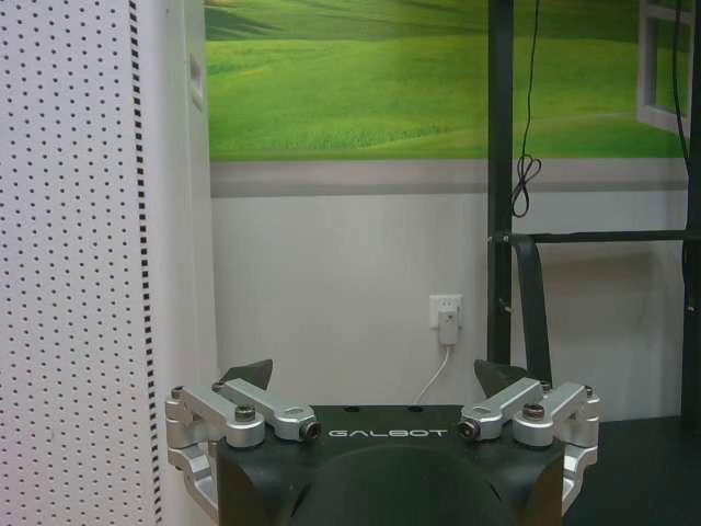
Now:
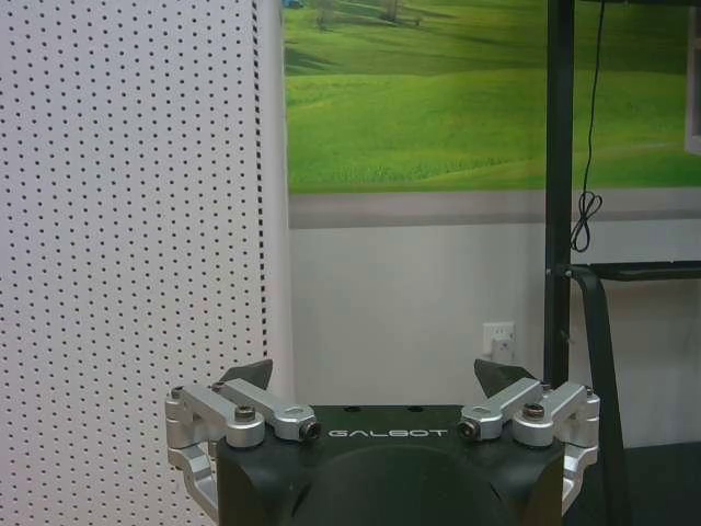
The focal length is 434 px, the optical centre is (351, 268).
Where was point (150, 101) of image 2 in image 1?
[17, 28]
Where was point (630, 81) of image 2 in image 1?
[580, 49]
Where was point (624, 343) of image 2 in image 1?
[576, 317]
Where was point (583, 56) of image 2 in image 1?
[531, 22]
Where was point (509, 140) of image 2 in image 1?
[456, 108]
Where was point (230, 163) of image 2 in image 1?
[105, 97]
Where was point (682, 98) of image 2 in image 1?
[634, 66]
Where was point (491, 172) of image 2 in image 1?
[437, 141]
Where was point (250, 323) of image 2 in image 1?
[128, 264]
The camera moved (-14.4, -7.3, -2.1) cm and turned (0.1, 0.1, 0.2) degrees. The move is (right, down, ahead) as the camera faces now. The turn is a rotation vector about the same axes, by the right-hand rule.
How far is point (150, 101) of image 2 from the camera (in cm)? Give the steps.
Same point in image 1: (17, 28)
Lens distortion: small
With the camera's turn undone = (17, 28) rotated by (-0.1, -0.1, -0.2) degrees = (15, 30)
Parallax in x = 15 - 150 = -135 px
Pixels from centre = 15 - 351 = -336 px
Depth = (focal length * move right - pixels from centre * move ahead) / parallax = (434 * (-14.4) - (-336) * (-2.1)) / (-135) = (-6249.6 - 705.6) / (-135) = -6955.2 / (-135) = 51.5 cm
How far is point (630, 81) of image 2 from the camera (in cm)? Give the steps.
Same point in image 1: (580, 49)
Lens distortion: small
With the camera's turn undone = (580, 49) rotated by (-0.1, -0.1, -0.2) degrees = (578, 49)
Parallax in x = 578 - 630 = -52 px
Pixels from centre = 578 - 351 = 227 px
Depth = (focal length * move right - pixels from centre * move ahead) / parallax = (434 * (-14.4) - 227 * (-2.1)) / (-52) = (-6249.6 - (-476.7)) / (-52) = -5772.9 / (-52) = 111.0 cm
